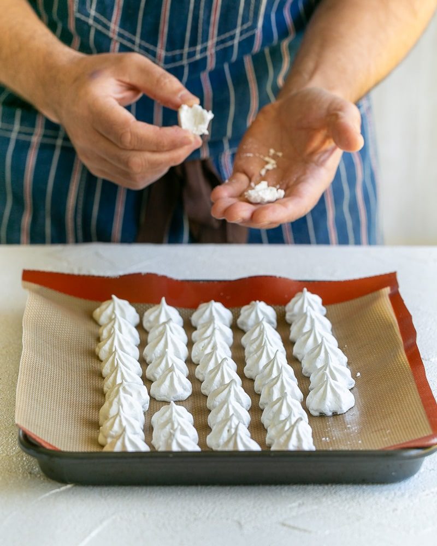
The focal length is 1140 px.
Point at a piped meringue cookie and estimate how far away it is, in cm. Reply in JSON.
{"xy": [127, 443], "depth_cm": 92.3}
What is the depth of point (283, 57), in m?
1.318
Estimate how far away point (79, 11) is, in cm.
122.7
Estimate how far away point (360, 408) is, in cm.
98.0
